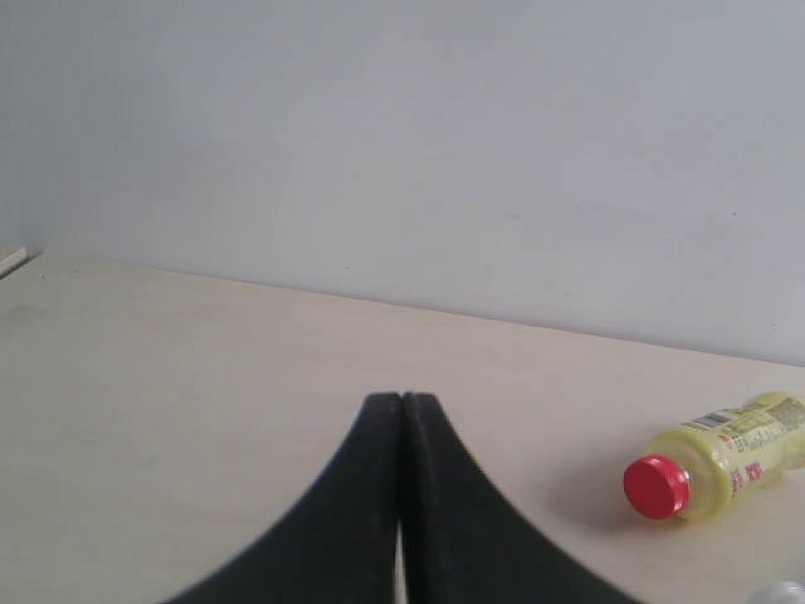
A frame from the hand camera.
L/R offset to the red cap at (655, 483) (cm) = 17.2 to the right
L/R offset to the bottle at (725, 453) (cm) = 22.6 to the right
viewer distance to the bottle at (725, 453) (cm) = 43.8
